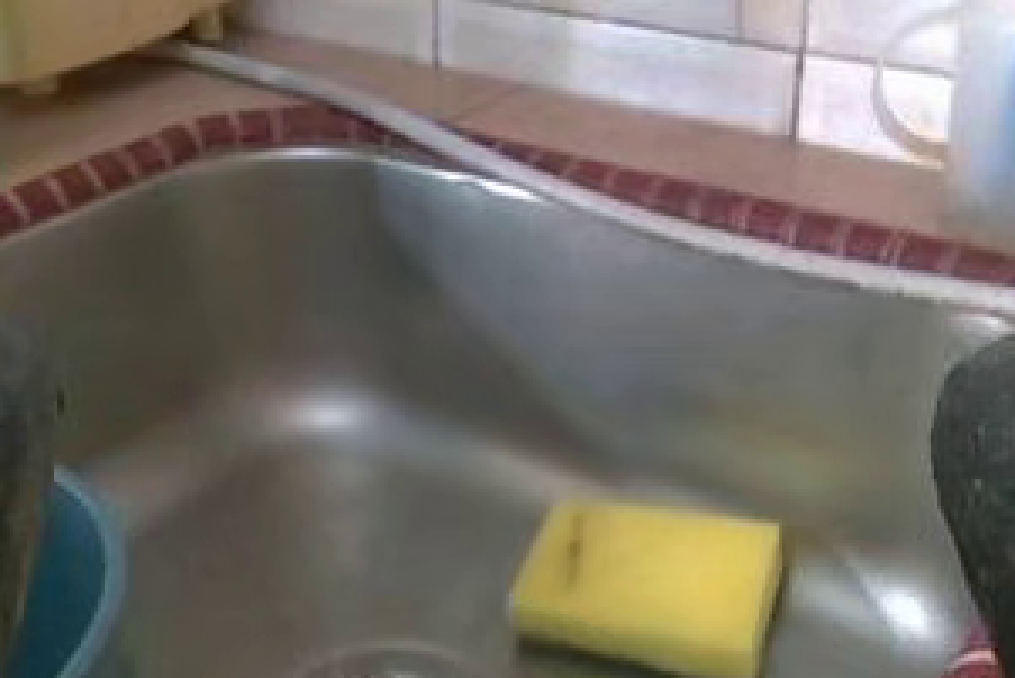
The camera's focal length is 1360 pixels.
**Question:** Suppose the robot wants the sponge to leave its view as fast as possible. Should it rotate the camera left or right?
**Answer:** left

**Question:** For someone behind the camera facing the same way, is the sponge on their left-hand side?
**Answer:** no

